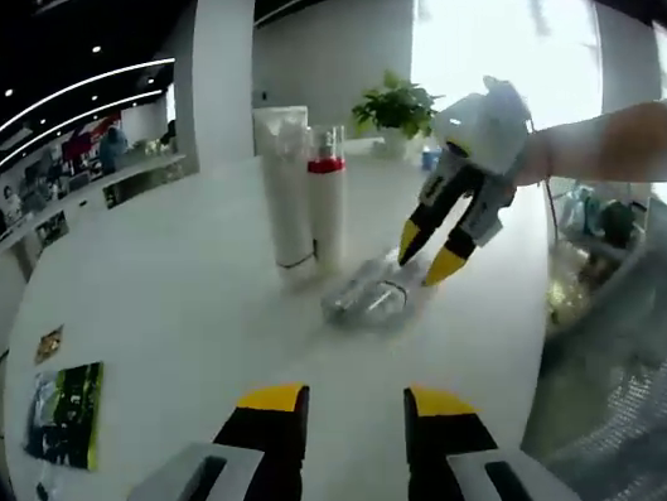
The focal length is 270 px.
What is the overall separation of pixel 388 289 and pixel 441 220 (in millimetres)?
95

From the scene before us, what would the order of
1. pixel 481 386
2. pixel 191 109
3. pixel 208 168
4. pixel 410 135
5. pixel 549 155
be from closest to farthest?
pixel 481 386 → pixel 549 155 → pixel 410 135 → pixel 191 109 → pixel 208 168

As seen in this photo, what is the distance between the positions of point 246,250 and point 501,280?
34.8 cm

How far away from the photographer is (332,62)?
233.1 centimetres

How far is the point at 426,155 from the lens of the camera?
82.5 centimetres

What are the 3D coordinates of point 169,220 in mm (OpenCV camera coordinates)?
(-371, -72, 518)

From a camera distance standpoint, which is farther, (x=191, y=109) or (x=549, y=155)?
(x=191, y=109)

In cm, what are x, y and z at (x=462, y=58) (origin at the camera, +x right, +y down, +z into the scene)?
(102.4, -164.8, 162.2)

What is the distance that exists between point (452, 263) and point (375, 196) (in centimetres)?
36.0

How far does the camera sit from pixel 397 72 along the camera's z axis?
2.020m

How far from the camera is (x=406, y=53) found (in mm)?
1882

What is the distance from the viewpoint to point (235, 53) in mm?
2087

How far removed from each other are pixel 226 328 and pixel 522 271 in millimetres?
371

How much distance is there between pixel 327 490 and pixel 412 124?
1.064 metres

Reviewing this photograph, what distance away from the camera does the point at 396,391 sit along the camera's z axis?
0.572 feet

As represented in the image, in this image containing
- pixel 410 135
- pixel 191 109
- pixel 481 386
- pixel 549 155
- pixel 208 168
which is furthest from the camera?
pixel 208 168

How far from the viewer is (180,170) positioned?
95.51 inches

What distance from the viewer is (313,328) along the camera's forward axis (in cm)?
23.8

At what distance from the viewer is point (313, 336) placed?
0.230 metres

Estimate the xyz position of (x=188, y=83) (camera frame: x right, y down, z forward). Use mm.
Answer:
(-1484, -1670, 1994)

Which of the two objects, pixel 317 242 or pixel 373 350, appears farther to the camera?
pixel 317 242

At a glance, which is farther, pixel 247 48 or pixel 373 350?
pixel 247 48

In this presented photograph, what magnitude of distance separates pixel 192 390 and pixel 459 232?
0.887 feet
